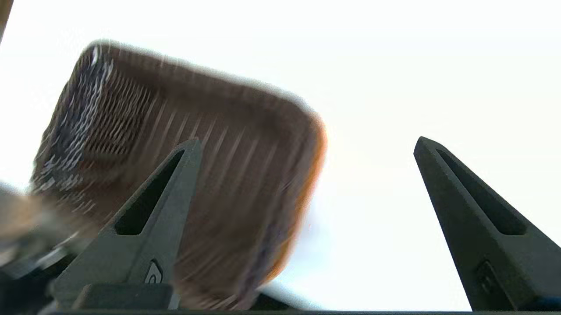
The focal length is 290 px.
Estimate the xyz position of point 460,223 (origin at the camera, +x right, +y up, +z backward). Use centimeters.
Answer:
(6.4, -1.7, -8.4)

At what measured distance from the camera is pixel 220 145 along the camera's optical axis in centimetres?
37.7

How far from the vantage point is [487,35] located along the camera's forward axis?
12.45 inches

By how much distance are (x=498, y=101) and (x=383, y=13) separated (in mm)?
171

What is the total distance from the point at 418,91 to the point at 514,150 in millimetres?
126

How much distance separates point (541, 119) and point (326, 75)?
0.805 feet

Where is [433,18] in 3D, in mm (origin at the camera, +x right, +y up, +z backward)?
(217, 183, -329)

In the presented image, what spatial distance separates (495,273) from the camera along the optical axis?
0.070 metres

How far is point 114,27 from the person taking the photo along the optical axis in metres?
0.449

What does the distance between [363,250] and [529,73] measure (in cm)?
27.6

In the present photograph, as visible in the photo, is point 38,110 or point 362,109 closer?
point 362,109

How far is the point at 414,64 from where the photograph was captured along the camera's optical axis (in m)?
0.331

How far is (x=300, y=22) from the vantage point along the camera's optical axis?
368 mm

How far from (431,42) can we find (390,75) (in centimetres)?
6.4

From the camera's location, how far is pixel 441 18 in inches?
12.90

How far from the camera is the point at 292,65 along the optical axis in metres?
0.367

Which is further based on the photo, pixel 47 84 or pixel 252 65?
pixel 47 84

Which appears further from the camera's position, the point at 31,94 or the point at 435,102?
the point at 31,94

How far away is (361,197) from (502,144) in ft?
0.569

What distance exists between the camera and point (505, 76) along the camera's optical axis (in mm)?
310

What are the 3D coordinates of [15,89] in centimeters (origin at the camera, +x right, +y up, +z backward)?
(-44.3, 14.4, -49.3)
